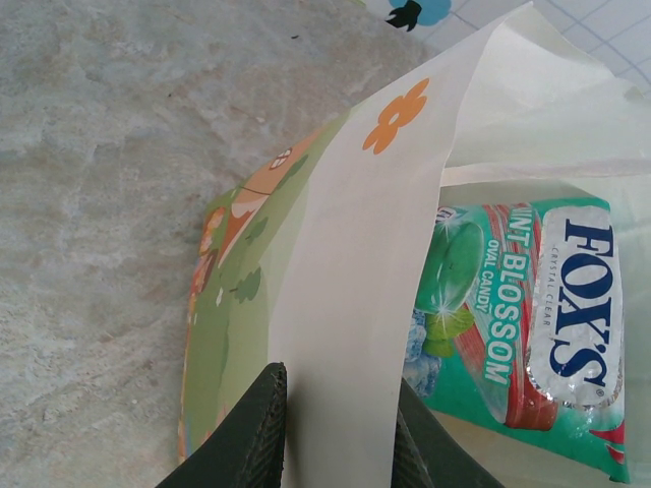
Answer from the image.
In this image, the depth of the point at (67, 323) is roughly 10.6 inches.
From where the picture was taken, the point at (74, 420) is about 10.1 inches away.
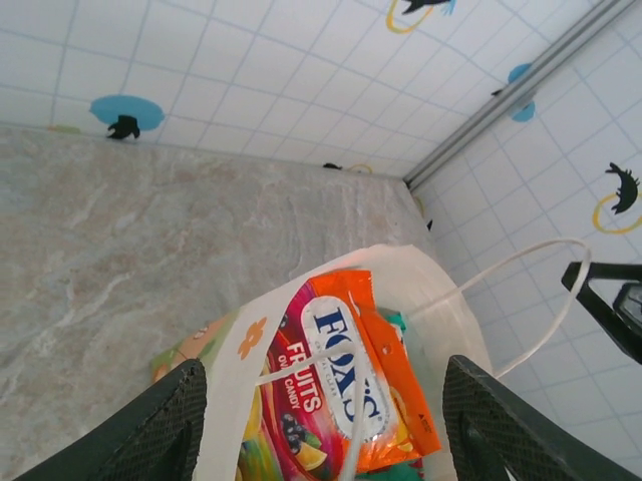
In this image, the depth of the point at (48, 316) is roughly 14.7 inches.
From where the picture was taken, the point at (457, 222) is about 34.2 inches away.
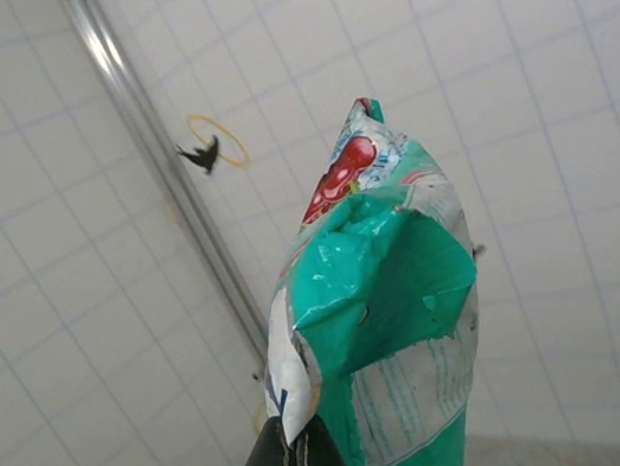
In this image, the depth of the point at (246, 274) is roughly 33.1 inches.
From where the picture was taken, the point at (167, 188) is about 31.3 inches away.
